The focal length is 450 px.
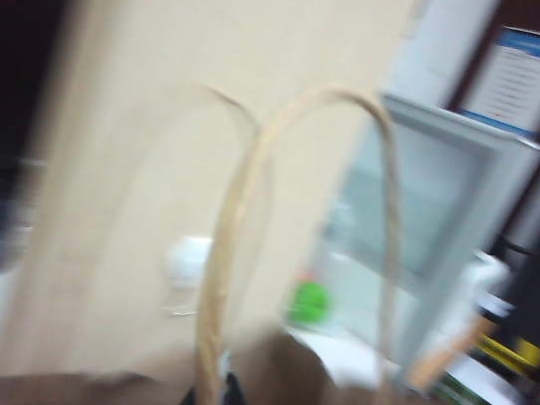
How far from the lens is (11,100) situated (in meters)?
0.615

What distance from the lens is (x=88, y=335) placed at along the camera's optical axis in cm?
26.1

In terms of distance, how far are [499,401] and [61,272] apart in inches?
52.22

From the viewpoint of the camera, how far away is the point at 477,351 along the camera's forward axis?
52.80 inches

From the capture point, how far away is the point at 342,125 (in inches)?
12.87

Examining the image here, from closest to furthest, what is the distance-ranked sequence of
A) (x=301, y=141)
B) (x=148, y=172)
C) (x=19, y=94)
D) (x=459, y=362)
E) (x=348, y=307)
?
(x=148, y=172)
(x=301, y=141)
(x=19, y=94)
(x=348, y=307)
(x=459, y=362)

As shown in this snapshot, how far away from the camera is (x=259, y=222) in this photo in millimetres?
312

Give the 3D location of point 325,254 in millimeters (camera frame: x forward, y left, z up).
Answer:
(801, -98, -93)

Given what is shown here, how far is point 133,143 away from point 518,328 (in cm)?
132.6

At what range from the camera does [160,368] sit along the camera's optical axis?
30.8 cm

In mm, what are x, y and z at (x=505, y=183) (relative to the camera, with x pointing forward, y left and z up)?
(701, -360, 30)

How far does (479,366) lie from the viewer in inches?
53.03

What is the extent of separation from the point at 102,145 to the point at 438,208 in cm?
66.8

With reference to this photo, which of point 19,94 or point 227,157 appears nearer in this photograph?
point 227,157

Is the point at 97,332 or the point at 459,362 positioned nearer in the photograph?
the point at 97,332

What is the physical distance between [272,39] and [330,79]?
0.187ft

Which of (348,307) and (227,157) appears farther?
(348,307)

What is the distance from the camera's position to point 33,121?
2.123 ft

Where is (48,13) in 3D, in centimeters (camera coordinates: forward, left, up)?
(59.6, 29.1, 24.8)

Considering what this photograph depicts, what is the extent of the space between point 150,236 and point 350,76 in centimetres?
17.0

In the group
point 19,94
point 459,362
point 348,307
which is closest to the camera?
point 19,94

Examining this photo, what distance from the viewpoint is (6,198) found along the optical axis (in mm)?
525

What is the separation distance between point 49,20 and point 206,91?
47.4 cm
